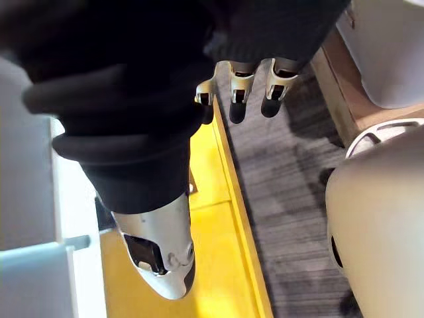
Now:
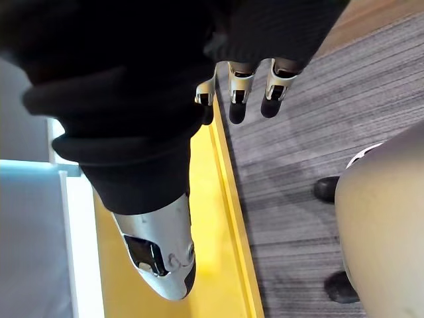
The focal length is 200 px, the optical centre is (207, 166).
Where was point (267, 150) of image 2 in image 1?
[302, 248]
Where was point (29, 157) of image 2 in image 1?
[40, 243]
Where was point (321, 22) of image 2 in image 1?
on the gripper
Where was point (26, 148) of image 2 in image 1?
[37, 234]
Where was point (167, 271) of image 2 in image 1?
on the gripper
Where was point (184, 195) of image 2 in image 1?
on the gripper
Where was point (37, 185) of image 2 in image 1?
[49, 274]
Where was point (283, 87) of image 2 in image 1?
on the gripper
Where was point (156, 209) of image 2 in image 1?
on the gripper
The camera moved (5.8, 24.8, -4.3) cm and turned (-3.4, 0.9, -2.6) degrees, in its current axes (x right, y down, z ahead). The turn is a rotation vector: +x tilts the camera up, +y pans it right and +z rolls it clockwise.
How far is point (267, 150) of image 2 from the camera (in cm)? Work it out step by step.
In image 1: (302, 248)
Lens distortion: small
With the camera's turn undone = (302, 248) rotated by (3.4, -0.9, 2.6) degrees = (293, 238)
Parallax in y = 238 - 150 = 88 px
Pixels from centre = 238 - 166 = 72 px
Depth = (focal length * move down - pixels from centre * move ahead) / parallax = (200 * 24.8 - 72 * (-4.3)) / 88 = (4960 - (-309.6)) / 88 = 5269.6 / 88 = 59.9 cm
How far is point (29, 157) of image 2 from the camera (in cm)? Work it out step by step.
In image 1: (40, 243)
Lens distortion: small
With the camera's turn undone = (40, 243) rotated by (3.4, -0.9, 2.6) degrees = (35, 223)
Parallax in y = 223 - 157 = 66 px
Pixels from centre = 223 - 166 = 57 px
Depth = (focal length * move down - pixels from centre * move ahead) / parallax = (200 * 24.8 - 57 * (-4.3)) / 66 = (4960 - (-245.1)) / 66 = 5205.1 / 66 = 78.9 cm
